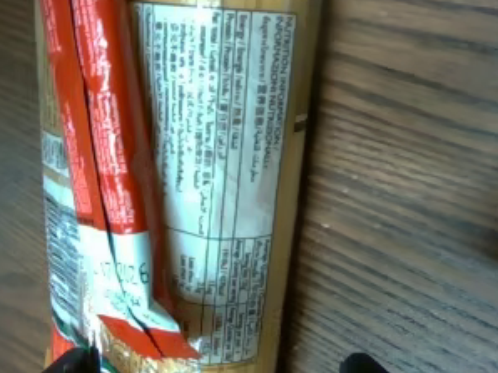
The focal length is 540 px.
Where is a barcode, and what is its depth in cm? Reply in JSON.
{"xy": [62, 223], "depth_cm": 15.8}
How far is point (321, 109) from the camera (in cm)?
12.8
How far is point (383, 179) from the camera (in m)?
0.122
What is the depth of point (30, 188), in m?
0.216
